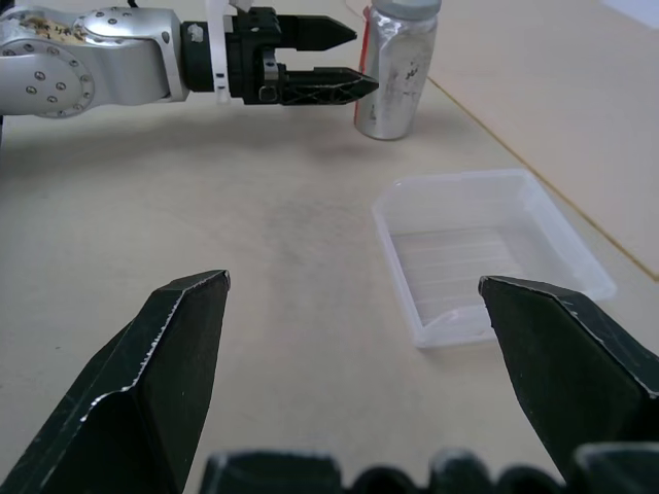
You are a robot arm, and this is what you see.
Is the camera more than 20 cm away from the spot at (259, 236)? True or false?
true

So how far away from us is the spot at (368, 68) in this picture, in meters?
Roughly 0.313 m from the viewpoint.

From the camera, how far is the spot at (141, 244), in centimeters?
I'd say 26.6 cm.

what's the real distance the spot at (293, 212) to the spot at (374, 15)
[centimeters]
roughly 15.0 cm

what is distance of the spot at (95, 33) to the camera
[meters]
Around 0.257 m.

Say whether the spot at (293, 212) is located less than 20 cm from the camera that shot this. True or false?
false

